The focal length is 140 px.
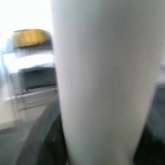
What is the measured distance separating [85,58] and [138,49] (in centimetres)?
1.8

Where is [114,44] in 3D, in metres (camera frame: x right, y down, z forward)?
(0.010, -0.012, 0.045)

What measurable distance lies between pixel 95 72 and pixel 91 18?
0.018 m

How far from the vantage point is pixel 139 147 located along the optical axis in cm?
6.1

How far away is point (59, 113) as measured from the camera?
62mm

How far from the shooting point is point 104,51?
0.046 m

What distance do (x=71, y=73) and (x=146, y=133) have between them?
4.1 centimetres

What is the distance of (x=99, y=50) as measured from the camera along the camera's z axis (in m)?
0.046

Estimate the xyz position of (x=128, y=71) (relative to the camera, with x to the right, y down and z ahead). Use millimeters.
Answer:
(16, -4, 48)

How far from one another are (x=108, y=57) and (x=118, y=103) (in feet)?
0.062

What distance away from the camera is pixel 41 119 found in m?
0.063

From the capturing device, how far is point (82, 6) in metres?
0.042

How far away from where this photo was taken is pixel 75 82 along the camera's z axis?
5.5 cm

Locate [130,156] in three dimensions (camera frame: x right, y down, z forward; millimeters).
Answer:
(21, 33, 62)

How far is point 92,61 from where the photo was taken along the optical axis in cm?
4.9

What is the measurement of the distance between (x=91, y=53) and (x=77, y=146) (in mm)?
39

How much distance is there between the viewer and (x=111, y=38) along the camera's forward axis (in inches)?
1.73
